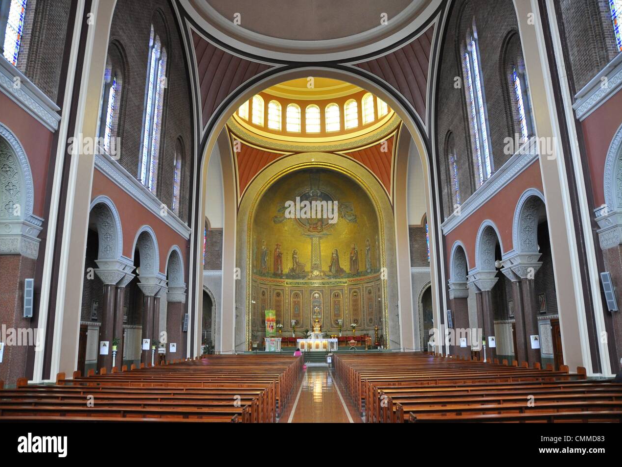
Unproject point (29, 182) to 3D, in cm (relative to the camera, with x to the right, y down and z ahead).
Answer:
(-546, -100, 875)

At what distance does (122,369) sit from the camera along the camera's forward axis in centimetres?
1280

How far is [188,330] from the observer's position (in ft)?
59.6

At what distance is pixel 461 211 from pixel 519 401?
498 inches

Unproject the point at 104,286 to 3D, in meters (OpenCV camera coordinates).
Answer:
(-5.81, 1.49, 12.68)

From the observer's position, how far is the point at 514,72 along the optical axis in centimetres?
1350

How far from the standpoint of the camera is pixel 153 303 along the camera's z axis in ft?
51.3

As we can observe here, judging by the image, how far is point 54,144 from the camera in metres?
9.61

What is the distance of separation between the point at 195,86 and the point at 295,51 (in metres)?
4.93

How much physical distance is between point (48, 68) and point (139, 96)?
5.02m

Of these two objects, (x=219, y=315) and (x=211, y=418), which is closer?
(x=211, y=418)

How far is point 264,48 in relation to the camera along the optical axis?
20017 millimetres

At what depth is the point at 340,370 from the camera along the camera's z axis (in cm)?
1742

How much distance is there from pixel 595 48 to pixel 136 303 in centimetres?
1853

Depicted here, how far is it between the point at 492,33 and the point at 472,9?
2.02 metres

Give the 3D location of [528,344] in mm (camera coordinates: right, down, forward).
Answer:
(6130, 3120, 12715)

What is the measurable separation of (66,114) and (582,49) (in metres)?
11.3

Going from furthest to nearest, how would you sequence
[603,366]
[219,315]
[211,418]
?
1. [219,315]
2. [603,366]
3. [211,418]

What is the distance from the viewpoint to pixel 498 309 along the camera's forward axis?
66.3ft

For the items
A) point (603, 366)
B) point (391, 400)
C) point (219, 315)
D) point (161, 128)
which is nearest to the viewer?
point (391, 400)

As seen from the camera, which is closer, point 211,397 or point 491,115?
point 211,397

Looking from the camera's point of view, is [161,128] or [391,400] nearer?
[391,400]

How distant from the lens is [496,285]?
20479 mm
